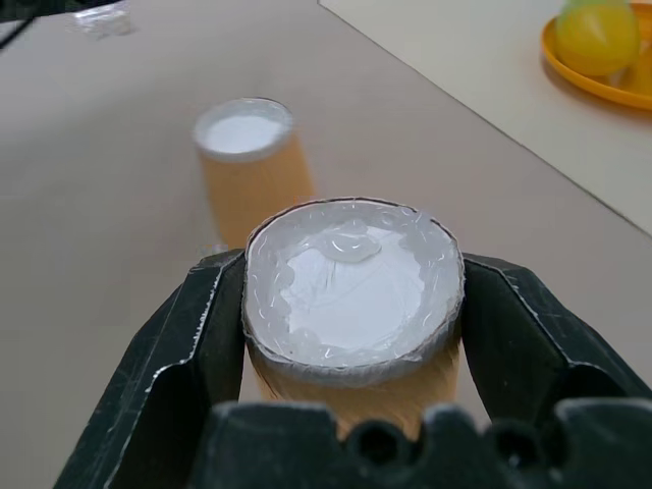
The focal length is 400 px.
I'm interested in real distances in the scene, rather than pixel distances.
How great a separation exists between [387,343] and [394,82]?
36.4cm

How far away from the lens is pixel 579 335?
6.1 cm

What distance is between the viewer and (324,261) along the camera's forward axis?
9.9 cm

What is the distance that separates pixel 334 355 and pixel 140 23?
575mm

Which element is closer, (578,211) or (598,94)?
(578,211)

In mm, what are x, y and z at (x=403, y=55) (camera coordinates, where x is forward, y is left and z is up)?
(423, -87, 199)

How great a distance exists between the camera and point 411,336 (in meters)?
0.079

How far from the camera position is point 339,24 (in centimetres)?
48.1

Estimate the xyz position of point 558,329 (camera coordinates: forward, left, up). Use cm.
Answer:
(6.2, -3.7, -1.3)

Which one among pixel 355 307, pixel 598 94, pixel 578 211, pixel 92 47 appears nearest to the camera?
pixel 355 307

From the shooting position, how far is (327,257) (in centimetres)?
10.0

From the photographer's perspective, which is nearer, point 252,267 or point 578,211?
point 252,267

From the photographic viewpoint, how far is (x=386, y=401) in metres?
0.078

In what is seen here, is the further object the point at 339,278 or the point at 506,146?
the point at 506,146

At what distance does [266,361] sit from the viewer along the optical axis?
7.9 cm

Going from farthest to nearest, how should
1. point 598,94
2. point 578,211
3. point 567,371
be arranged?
1. point 598,94
2. point 578,211
3. point 567,371

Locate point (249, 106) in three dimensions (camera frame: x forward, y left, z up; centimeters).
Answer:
(20.9, 3.8, 7.1)

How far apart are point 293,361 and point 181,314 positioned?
0.91 inches

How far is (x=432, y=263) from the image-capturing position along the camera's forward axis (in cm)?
9.4

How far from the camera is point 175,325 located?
65 millimetres

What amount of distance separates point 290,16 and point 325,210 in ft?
1.577

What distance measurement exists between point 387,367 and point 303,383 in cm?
1.6
